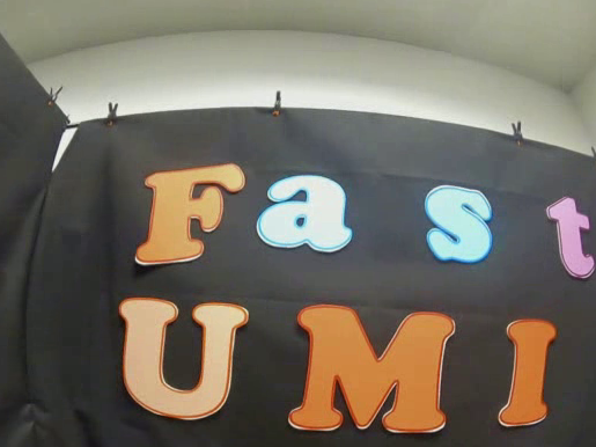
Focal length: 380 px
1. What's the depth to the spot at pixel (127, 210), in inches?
~35.4 in
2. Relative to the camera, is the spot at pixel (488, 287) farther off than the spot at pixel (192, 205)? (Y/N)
N
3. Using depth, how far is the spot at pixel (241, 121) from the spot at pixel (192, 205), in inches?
~14.3 in
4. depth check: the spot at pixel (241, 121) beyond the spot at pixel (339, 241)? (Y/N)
Y
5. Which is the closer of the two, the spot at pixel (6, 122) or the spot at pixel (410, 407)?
the spot at pixel (410, 407)
